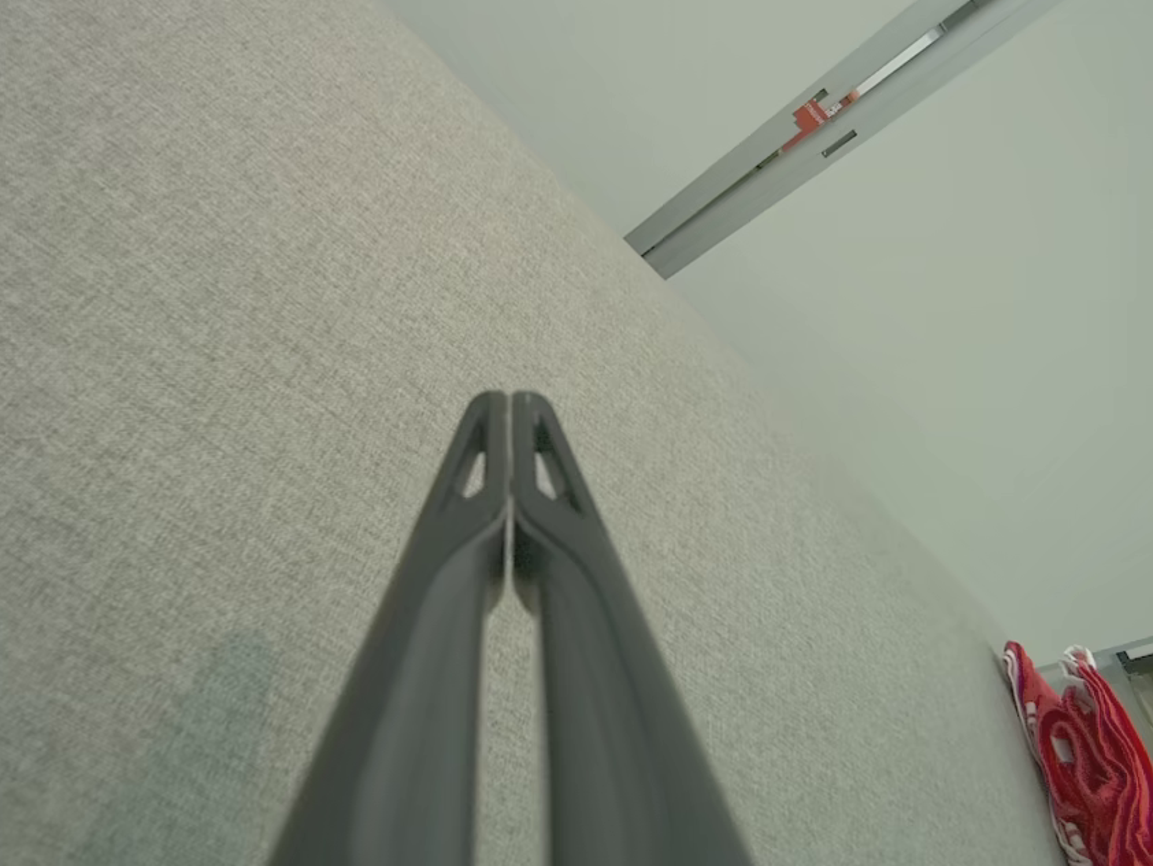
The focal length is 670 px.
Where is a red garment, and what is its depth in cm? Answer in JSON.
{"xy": [1129, 839], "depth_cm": 37.1}
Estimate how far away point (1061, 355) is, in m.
0.739
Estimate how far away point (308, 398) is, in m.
0.189
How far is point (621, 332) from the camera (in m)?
0.336
